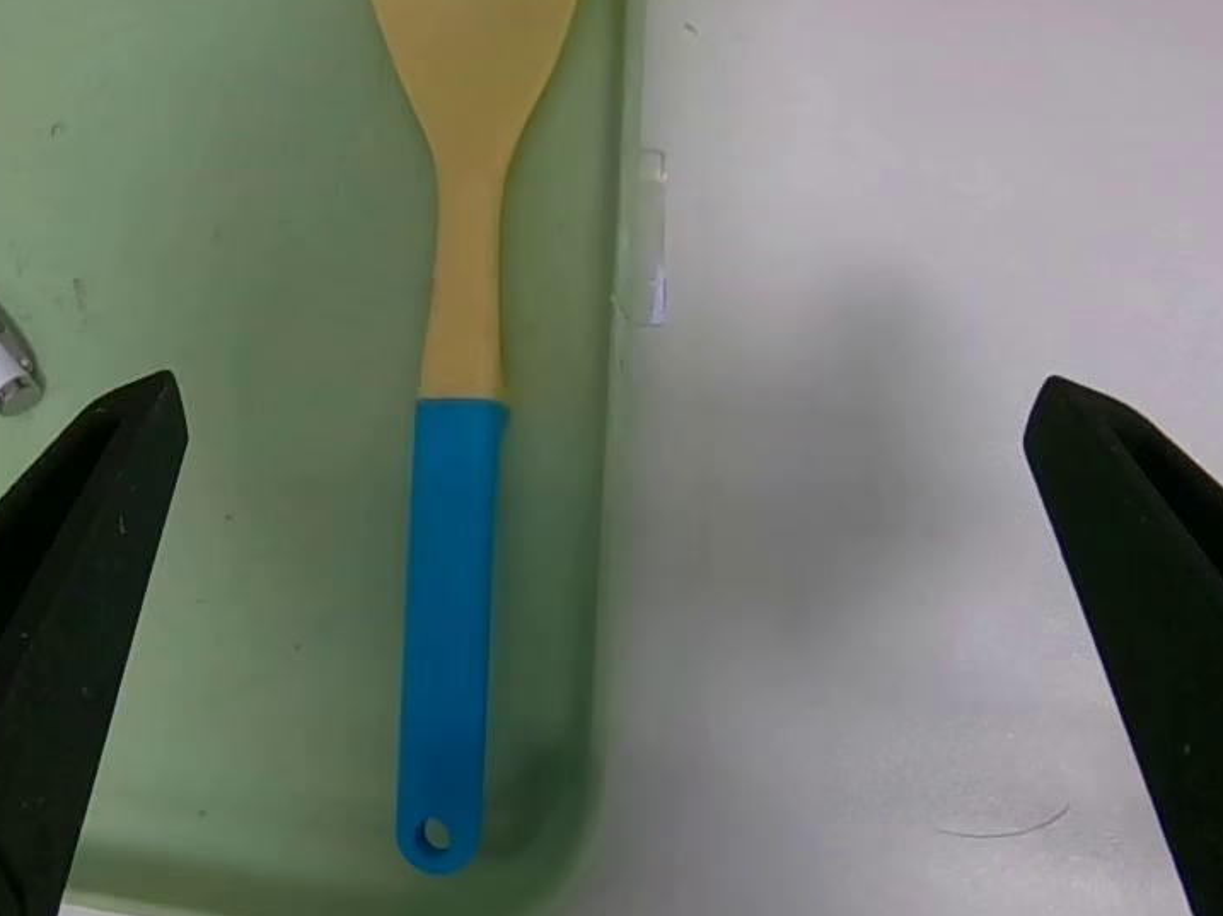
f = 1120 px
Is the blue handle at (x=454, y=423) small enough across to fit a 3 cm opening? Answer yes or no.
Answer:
Yes
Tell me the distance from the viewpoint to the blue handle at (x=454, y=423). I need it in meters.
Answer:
About 0.184 m from the camera.
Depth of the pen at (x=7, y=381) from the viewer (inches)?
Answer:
8.3 in or so.
